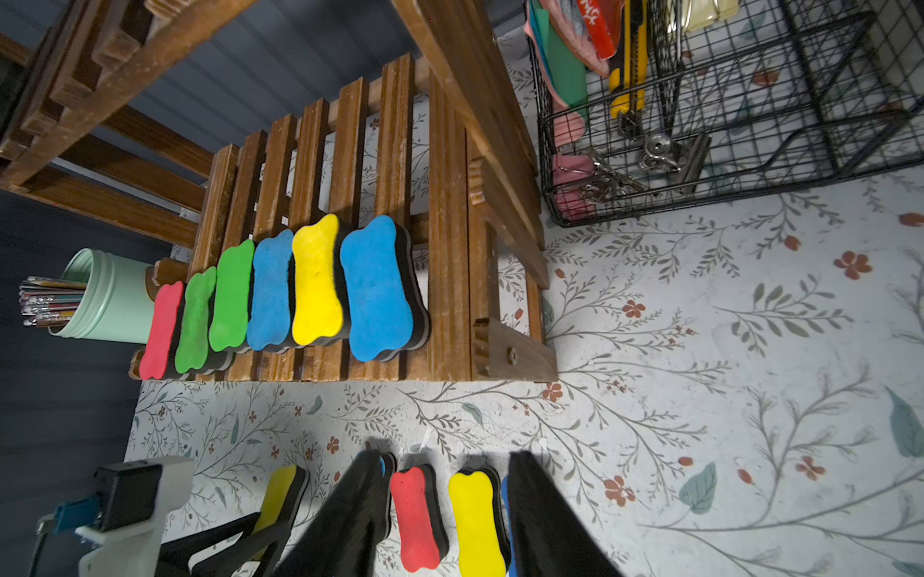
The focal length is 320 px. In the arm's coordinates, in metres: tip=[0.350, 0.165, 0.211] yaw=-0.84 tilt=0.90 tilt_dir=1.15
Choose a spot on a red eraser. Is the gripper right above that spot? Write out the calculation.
Red eraser: at (155, 361)
Where the gripper would land: (560, 428)
Gap right in the picture ≈ -0.265 m
Gap up in the picture ≈ 0.041 m
Picture right, in the arm's axes = (cos(yaw), sin(yaw)) = (cos(-0.84), sin(-0.84)) = (0.667, -0.745)
Picture up, in the arm's axes = (-sin(yaw), cos(yaw)) = (0.745, 0.667)
Move = gap right * picture right + gap up * picture up = -0.265 * (0.667, -0.745) + 0.041 * (0.745, 0.667) = (-0.146, 0.225) m
Goal = tip + move = (0.350, 0.165) + (-0.146, 0.225) = (0.204, 0.390) m
Length of the move = sqrt((-0.146)^2 + 0.225^2) = 0.268 m
Lined up (within 0.02 m)? 0.268 >= 0.02, so no
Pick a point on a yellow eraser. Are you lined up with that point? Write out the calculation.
Yellow eraser: at (482, 554)
Where the gripper would land: (560, 428)
Gap right in the picture ≈ -0.063 m
Gap up in the picture ≈ -0.086 m
Picture right, in the arm's axes = (cos(yaw), sin(yaw)) = (cos(-0.84), sin(-0.84)) = (0.667, -0.745)
Picture up, in the arm's axes = (-sin(yaw), cos(yaw)) = (0.745, 0.667)
Move = gap right * picture right + gap up * picture up = -0.063 * (0.667, -0.745) + (-0.086) * (0.745, 0.667) = (-0.106, -0.010) m
Goal = tip + move = (0.350, 0.165) + (-0.106, -0.010) = (0.244, 0.155) m
Length of the move = sqrt((-0.106)^2 + (-0.010)^2) = 0.106 m
Lined up (within 0.02 m)? 0.106 >= 0.02, so no
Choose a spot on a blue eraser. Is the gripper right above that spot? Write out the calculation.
Blue eraser: at (271, 305)
Where the gripper would land: (560, 428)
Gap right in the picture ≈ -0.143 m
Gap up in the picture ≈ 0.070 m
Picture right, in the arm's axes = (cos(yaw), sin(yaw)) = (cos(-0.84), sin(-0.84)) = (0.667, -0.745)
Picture up, in the arm's axes = (-sin(yaw), cos(yaw)) = (0.745, 0.667)
Move = gap right * picture right + gap up * picture up = -0.143 * (0.667, -0.745) + 0.070 * (0.745, 0.667) = (-0.043, 0.153) m
Goal = tip + move = (0.350, 0.165) + (-0.043, 0.153) = (0.307, 0.318) m
Length of the move = sqrt((-0.043)^2 + 0.153^2) = 0.159 m
Lined up (within 0.02 m)? 0.159 >= 0.02, so no
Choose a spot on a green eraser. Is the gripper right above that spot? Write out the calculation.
Green eraser: at (235, 265)
Where the gripper would land: (560, 428)
Gap right in the picture ≈ -0.186 m
Gap up in the picture ≈ 0.102 m
Picture right, in the arm's axes = (cos(yaw), sin(yaw)) = (cos(-0.84), sin(-0.84)) = (0.667, -0.745)
Picture up, in the arm's axes = (-sin(yaw), cos(yaw)) = (0.745, 0.667)
Move = gap right * picture right + gap up * picture up = -0.186 * (0.667, -0.745) + 0.102 * (0.745, 0.667) = (-0.048, 0.207) m
Goal = tip + move = (0.350, 0.165) + (-0.048, 0.207) = (0.302, 0.372) m
Length of the move = sqrt((-0.048)^2 + 0.207^2) = 0.212 m
Lined up (within 0.02 m)? 0.212 >= 0.02, so no
